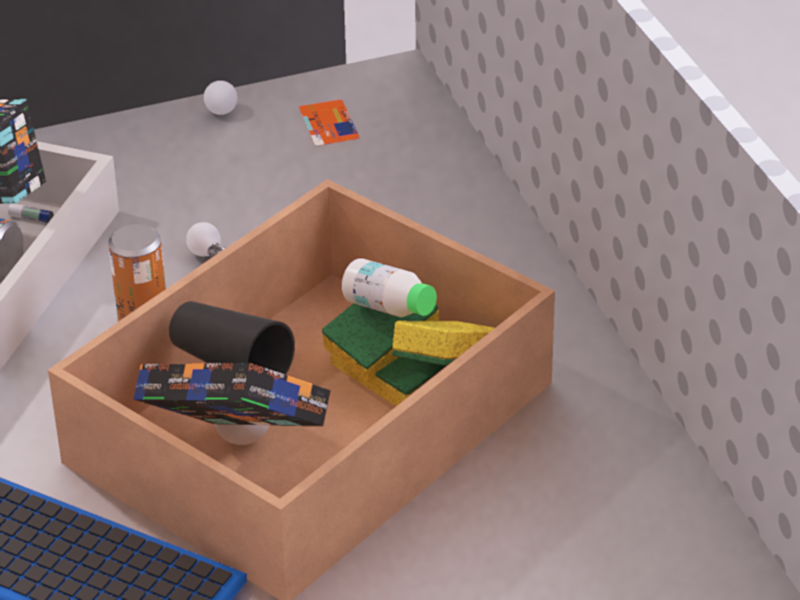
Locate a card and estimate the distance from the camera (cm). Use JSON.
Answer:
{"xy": [329, 122], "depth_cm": 268.4}

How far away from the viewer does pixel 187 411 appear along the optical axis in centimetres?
216.1

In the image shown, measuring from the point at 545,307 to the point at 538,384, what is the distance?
0.312ft

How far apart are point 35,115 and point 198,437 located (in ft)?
3.195

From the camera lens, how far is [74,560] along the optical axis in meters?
2.100

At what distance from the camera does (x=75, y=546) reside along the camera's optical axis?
2113 mm

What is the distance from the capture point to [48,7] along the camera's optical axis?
3.000 m

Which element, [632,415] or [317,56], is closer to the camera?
[632,415]

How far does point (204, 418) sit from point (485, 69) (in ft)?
2.028

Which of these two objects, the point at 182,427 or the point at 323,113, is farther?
the point at 323,113

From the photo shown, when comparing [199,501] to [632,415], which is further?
[632,415]

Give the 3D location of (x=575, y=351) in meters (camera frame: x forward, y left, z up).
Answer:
(2.349, -0.182, -0.053)

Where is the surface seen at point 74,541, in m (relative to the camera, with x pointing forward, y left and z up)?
(2.118, 0.304, -0.225)

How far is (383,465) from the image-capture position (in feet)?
6.923

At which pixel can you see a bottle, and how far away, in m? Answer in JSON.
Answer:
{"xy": [387, 289], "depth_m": 2.237}

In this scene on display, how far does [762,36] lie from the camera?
4.353 m

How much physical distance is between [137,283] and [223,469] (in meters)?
0.323

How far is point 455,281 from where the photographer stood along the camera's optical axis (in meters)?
2.317

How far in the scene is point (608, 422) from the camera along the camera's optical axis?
7.423ft
